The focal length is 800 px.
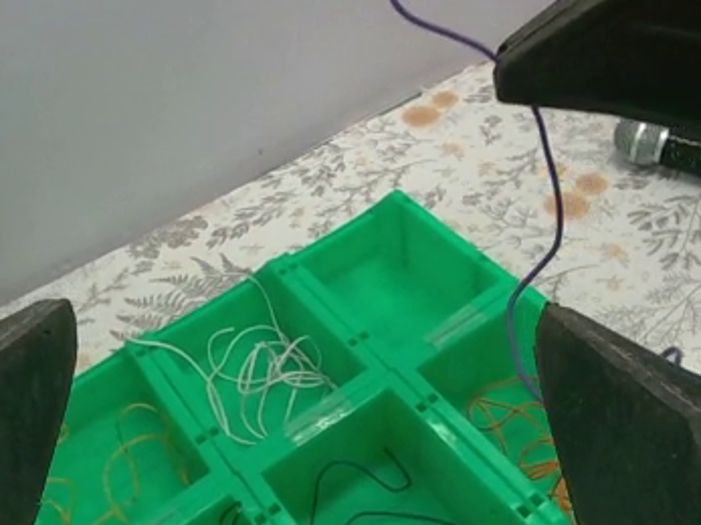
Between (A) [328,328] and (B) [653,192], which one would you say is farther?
(B) [653,192]

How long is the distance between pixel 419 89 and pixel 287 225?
0.264 meters

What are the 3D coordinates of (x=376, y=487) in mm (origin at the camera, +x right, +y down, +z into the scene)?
(17, 154, 551)

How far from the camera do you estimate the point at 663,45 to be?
0.182 metres

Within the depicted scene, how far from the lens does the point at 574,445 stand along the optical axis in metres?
0.132

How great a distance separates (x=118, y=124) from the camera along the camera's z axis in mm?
702

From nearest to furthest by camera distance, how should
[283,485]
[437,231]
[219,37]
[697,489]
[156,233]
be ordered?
[697,489], [283,485], [437,231], [219,37], [156,233]

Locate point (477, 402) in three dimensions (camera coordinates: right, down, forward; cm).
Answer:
(9.3, 10.3, 59.2)

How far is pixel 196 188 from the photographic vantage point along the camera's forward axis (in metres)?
0.797

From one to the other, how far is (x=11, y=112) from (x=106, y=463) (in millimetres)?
295

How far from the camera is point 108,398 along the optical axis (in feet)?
1.979

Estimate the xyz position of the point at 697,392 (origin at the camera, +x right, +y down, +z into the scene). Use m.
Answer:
(0.043, 0.016, 0.102)

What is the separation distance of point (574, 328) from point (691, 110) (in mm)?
85

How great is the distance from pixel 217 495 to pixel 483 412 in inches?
8.29

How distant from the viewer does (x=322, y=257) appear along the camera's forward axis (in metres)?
0.675

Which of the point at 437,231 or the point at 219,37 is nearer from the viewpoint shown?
the point at 437,231

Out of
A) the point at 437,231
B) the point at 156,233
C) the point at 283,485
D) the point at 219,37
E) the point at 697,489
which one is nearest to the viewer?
the point at 697,489

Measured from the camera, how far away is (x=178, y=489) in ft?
1.838

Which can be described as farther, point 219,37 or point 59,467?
point 219,37

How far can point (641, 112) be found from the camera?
194 mm

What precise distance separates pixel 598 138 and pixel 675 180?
9.1 centimetres

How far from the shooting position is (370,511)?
533 mm

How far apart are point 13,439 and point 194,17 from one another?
2.064 feet
